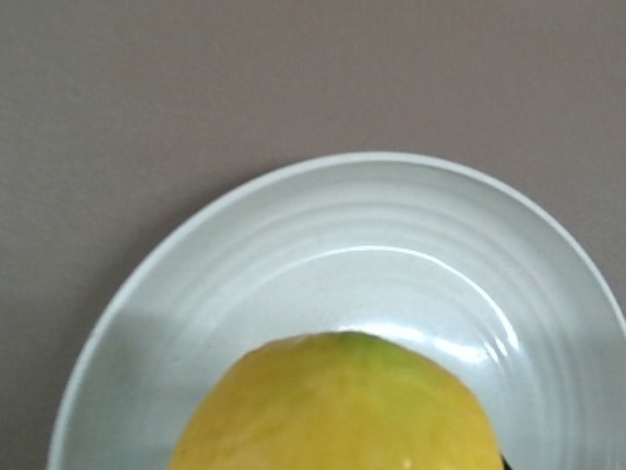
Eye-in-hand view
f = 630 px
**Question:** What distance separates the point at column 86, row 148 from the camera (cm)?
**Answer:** 20.4 centimeters

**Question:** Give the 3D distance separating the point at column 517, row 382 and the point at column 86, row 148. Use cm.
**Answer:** 16.6 centimeters

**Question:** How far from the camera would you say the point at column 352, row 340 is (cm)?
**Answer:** 11.2 centimeters

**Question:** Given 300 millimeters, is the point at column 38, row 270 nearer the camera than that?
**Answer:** Yes

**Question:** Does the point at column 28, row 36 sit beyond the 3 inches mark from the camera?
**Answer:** Yes

